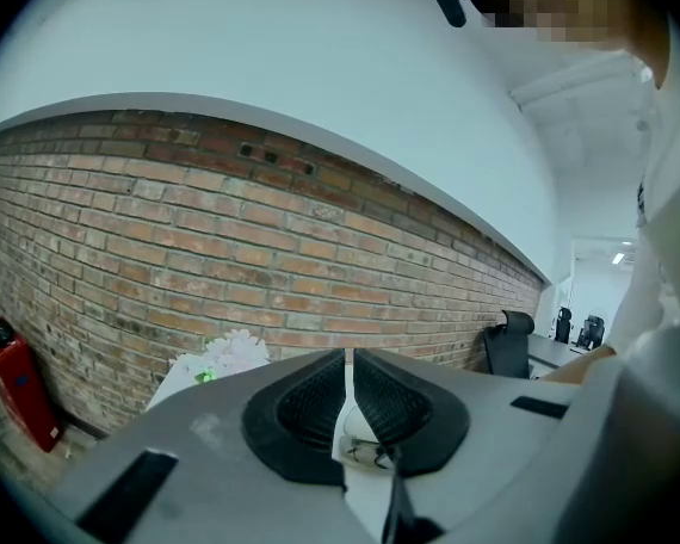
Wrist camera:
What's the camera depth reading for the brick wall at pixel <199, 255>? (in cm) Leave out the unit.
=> 42.1
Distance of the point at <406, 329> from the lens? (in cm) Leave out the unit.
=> 71.1
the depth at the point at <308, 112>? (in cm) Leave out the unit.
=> 33.6
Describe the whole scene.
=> A fisheye camera looks out over a grey gripper with black textured jaws, in a room with a brick wall below a plain pale upper wall. Pale flowers sit on a white surface to the left, with a red object beyond them near the floor. On the right are part of a person in white, some black chairs and an opening into another bright area.
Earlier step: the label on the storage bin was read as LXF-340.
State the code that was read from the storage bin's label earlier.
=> The storage bin's label was read as LXF-340.
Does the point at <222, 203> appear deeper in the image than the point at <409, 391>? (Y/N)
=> Y
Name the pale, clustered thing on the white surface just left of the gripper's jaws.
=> A bunch of pale flowers
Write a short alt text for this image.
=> A wide-angle view past a gripper's dark jaws shows an indoor room with a long exposed-brick wall.
